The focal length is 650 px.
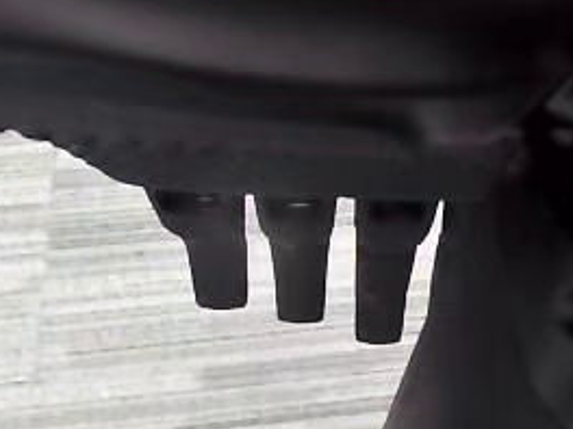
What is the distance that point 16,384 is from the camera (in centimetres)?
65.3

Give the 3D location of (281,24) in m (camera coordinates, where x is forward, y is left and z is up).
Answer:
(0.055, 0.000, 0.014)

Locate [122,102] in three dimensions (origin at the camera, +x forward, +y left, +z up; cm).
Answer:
(6.5, 1.5, 1.0)

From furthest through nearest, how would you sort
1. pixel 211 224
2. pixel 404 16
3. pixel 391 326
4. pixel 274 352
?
pixel 274 352 → pixel 391 326 → pixel 211 224 → pixel 404 16

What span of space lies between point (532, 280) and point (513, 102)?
0.018 m

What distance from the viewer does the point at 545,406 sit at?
0.205 feet

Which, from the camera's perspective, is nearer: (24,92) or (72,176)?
(24,92)

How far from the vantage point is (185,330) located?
670mm

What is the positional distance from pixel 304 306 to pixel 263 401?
0.500 meters

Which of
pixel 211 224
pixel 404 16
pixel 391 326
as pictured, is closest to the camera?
pixel 404 16

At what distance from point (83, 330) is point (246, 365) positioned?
168mm

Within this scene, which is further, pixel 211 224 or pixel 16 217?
pixel 16 217

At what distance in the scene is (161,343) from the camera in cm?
66.4

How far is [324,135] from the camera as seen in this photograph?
0.066 meters

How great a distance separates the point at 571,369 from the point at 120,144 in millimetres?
52

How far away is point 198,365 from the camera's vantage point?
649 mm

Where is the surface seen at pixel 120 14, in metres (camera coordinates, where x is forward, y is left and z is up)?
(0.056, 0.012, 0.015)

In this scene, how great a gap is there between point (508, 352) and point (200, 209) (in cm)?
6.6

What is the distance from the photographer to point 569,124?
63 millimetres

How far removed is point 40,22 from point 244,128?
1.8cm

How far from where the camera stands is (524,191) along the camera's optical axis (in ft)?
0.215

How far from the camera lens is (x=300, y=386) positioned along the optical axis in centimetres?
62.7
